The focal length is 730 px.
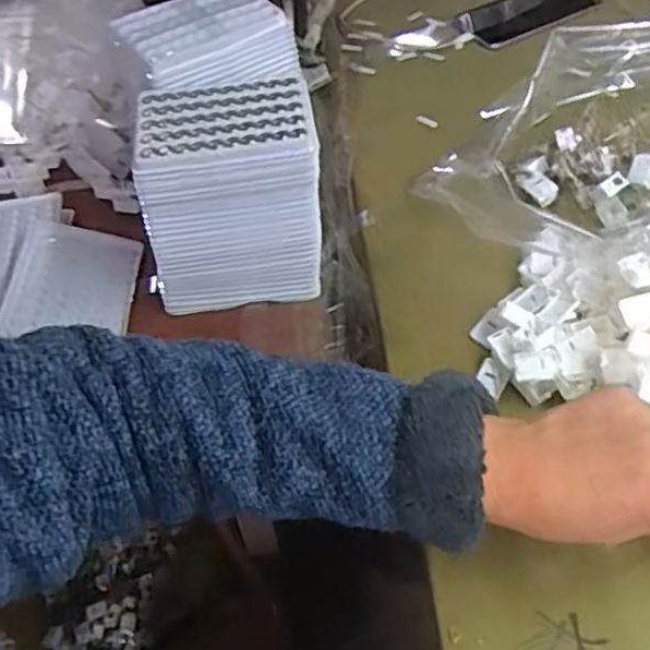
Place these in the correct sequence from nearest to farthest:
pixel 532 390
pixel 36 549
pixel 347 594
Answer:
pixel 36 549, pixel 532 390, pixel 347 594

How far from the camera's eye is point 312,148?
0.505 meters

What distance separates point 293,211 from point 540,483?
0.945ft

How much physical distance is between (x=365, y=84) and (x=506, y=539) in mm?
493

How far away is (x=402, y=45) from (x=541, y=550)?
57.4cm

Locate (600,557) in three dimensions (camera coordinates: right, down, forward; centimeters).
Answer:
(15.5, 13.1, 40.4)

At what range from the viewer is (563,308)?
0.490 meters

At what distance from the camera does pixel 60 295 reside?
2.021 feet

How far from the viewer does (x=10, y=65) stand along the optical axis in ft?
2.468

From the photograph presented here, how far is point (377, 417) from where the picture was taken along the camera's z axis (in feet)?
1.198

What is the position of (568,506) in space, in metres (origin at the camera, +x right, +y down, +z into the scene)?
(0.117, 0.087, 0.345)

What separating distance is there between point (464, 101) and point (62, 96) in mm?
411

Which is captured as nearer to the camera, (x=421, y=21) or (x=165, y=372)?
(x=165, y=372)

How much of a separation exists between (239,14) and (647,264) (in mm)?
370

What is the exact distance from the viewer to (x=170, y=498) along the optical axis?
0.383 m

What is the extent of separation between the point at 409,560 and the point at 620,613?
0.653 metres

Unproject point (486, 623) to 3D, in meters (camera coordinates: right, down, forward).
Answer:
(0.087, 0.160, 0.388)

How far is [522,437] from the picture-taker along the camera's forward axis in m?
0.367

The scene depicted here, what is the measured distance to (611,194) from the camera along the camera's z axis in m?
0.567

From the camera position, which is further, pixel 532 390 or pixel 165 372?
pixel 532 390

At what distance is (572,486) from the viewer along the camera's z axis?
0.344m

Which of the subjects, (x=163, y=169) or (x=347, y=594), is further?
(x=347, y=594)

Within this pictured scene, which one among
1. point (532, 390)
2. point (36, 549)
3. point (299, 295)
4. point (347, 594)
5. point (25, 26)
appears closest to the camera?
point (36, 549)
